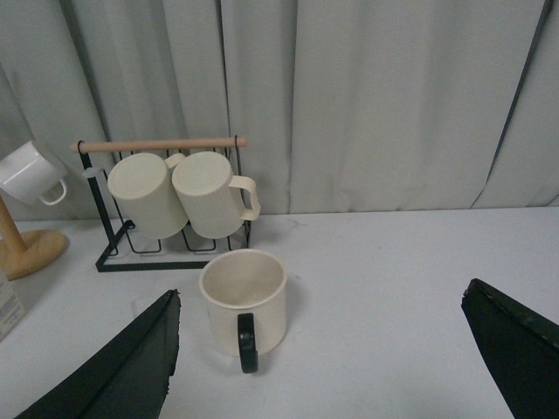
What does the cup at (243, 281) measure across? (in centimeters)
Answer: Just about 8.1 cm.
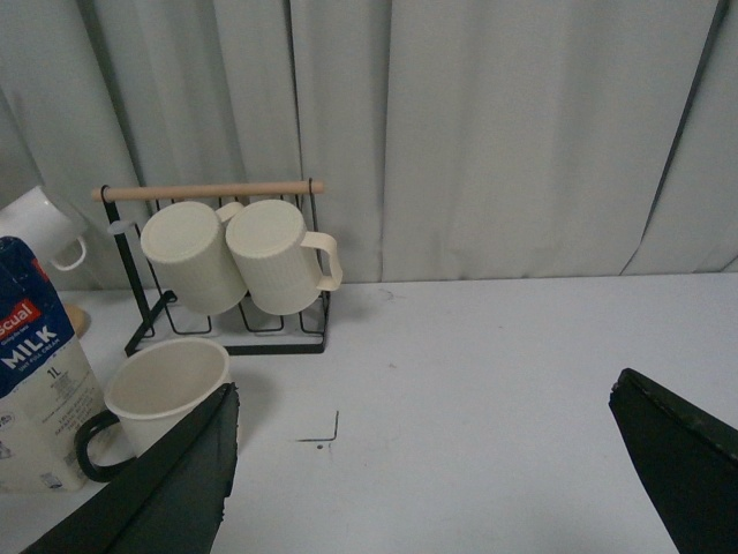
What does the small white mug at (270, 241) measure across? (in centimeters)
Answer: Just about 8.6 cm.
